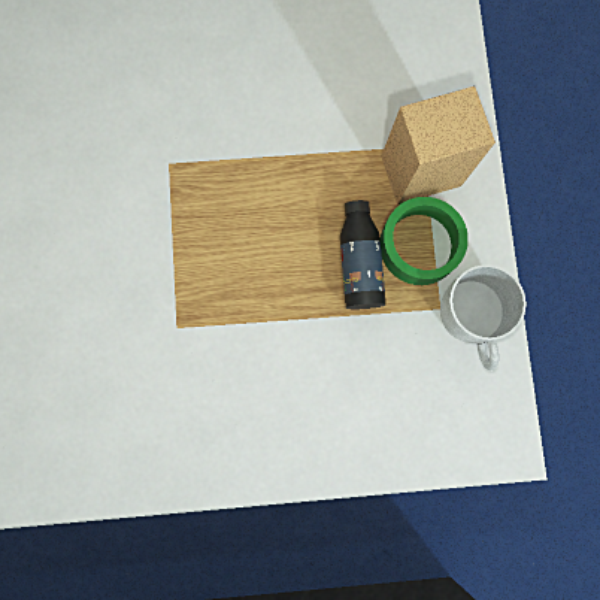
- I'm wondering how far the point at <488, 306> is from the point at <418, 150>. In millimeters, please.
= 241
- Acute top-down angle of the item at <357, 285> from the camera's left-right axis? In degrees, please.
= 86
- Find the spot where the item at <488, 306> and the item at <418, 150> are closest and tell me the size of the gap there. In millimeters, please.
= 107
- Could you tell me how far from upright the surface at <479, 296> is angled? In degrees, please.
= 90
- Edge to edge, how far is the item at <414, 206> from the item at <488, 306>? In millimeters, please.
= 10
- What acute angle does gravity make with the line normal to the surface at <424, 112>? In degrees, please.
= 0
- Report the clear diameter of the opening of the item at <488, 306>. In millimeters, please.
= 77
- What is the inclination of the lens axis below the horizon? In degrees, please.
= 82
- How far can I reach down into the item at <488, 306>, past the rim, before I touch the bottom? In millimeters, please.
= 79
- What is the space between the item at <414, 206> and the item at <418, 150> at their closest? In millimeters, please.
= 7
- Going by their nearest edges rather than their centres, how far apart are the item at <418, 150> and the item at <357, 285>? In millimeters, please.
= 36
